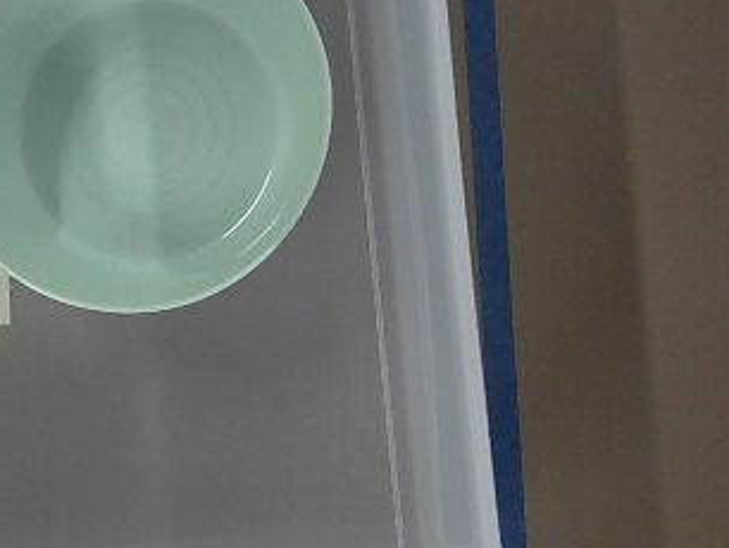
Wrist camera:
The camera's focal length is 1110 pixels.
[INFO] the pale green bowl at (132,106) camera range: 360 millimetres
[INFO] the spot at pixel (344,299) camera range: 366 millimetres
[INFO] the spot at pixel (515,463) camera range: 369 millimetres
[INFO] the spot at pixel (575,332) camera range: 371 millimetres
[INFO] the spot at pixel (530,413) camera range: 369 millimetres
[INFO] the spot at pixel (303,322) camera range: 365 millimetres
